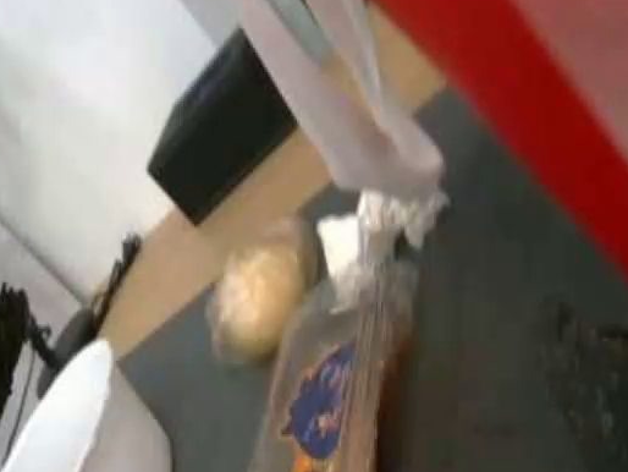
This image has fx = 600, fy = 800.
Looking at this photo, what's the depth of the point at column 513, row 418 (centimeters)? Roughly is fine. around 32 cm
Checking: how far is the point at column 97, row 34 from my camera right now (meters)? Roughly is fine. around 0.85 m
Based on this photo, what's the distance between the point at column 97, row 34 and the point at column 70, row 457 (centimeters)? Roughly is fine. around 48 cm
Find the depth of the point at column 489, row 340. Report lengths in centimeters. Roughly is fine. around 36 cm
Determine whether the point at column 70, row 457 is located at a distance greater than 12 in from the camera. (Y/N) Y
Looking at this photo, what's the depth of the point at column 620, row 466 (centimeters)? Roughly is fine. around 10 cm
